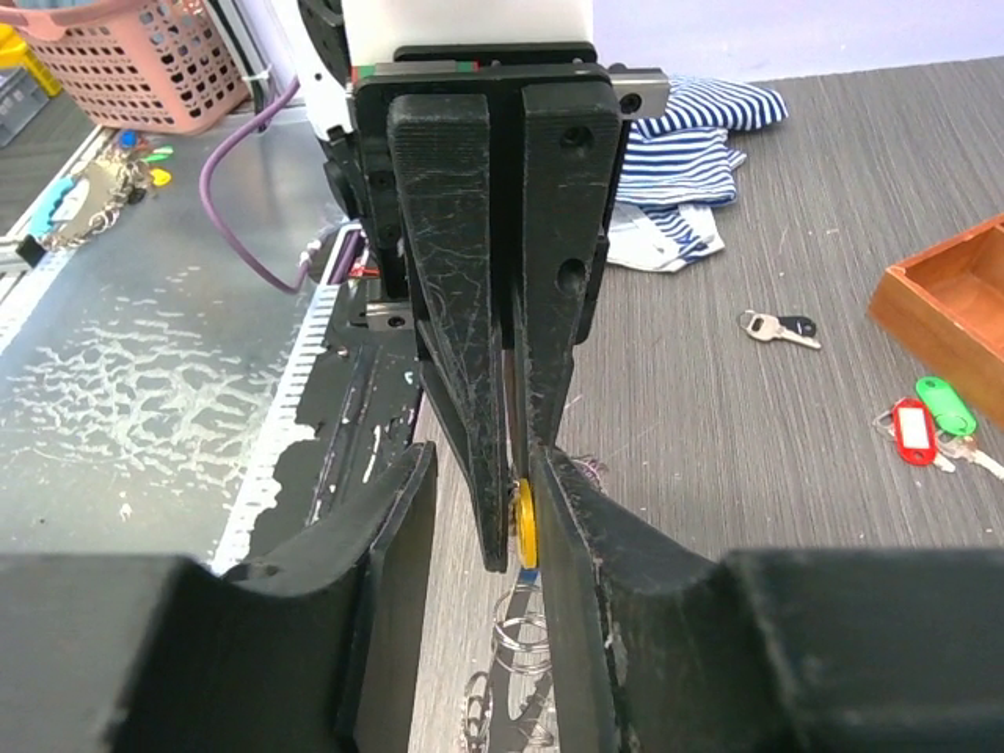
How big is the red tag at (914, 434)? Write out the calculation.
Actual size: about 4.6 cm
Edges: (910, 399), (919, 465)
Apparent size = sqrt((919 - 910)^2 + (465 - 399)^2) = 67 px
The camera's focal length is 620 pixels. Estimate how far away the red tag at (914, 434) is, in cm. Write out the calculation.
Depth = focal length * actual size / apparent size = 620 * 4.6 / 67 = 42.6 cm
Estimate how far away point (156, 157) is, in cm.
80.0
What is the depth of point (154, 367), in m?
0.573
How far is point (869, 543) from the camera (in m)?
0.372
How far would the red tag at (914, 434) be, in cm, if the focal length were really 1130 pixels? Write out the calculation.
Depth = focal length * actual size / apparent size = 1130 * 4.6 / 67 = 77.6 cm
